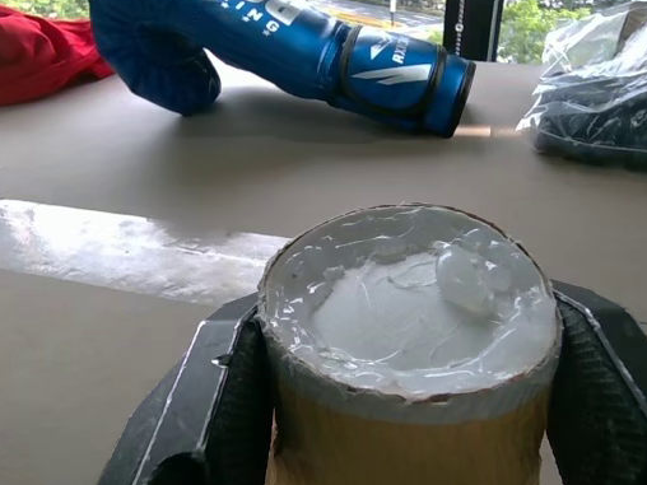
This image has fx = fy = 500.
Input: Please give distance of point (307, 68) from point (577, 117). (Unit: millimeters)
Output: 170mm
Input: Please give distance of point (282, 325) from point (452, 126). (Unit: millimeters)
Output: 271mm
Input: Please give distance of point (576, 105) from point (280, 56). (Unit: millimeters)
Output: 186mm
